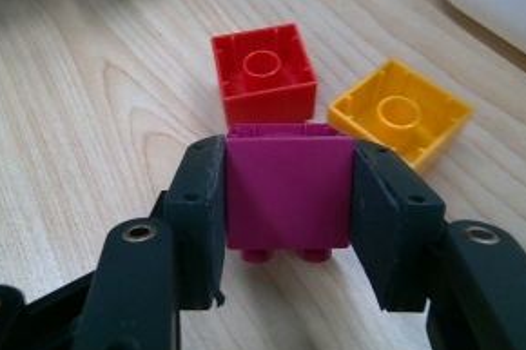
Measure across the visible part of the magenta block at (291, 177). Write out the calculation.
Actual size ≈ 2.6 cm
Edges: (291, 136), (291, 249)
Size in the image = 249 − 136 = 113 px
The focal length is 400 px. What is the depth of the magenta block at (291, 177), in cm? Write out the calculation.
Distance from the camera = focal length × actual size ÷ size in the image = 400 × 2.6 ÷ 113 = 9.2 cm
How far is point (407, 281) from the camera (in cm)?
7.5
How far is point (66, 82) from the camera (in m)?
0.17
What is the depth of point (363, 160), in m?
0.08
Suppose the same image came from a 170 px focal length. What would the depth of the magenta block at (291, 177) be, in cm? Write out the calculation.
Distance from the camera = focal length × actual size ÷ size in the image = 170 × 2.6 ÷ 113 = 3.9 cm
